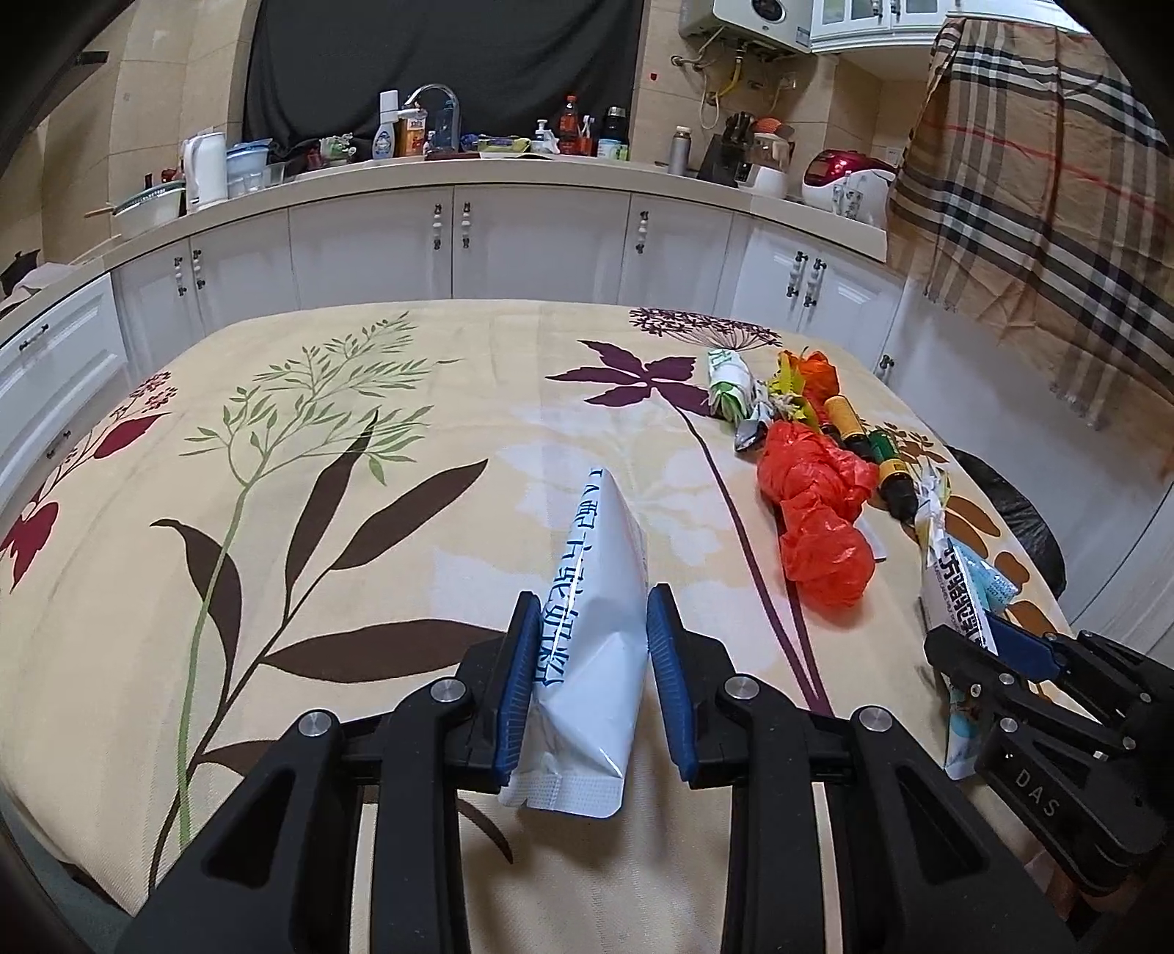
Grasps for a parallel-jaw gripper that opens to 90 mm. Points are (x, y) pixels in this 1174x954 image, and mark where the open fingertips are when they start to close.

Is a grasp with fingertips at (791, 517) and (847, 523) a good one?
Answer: No

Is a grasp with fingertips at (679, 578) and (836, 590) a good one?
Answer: No

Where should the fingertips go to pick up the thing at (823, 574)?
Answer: [[755, 510], [873, 524]]

